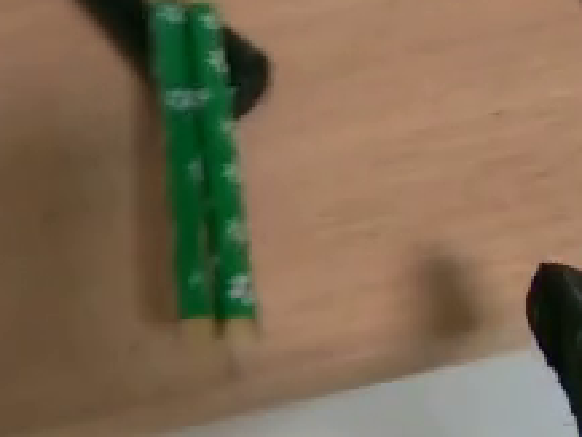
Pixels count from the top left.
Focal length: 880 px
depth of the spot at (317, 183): 0.182 m.
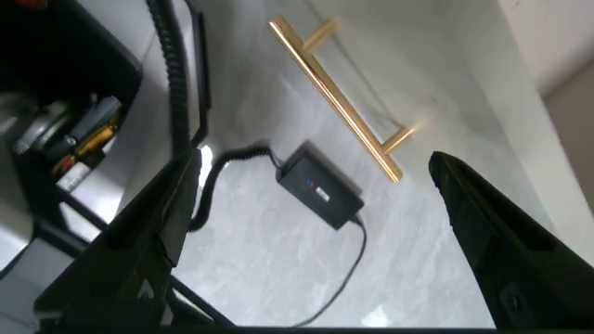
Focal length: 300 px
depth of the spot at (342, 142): 0.675 m.
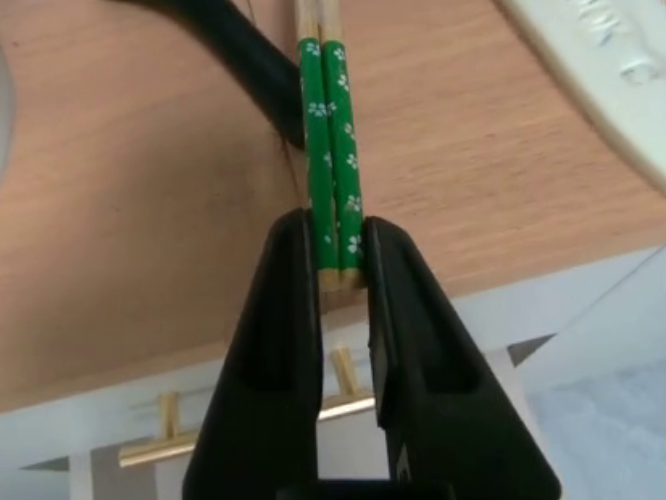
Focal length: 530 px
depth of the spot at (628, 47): 0.187 m.
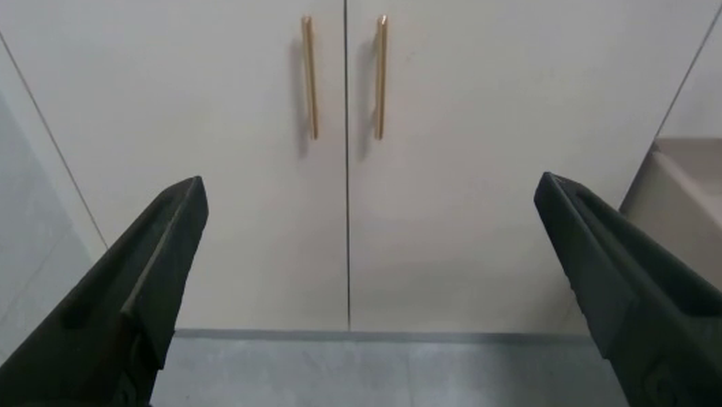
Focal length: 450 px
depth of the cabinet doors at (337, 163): 0.537 m.
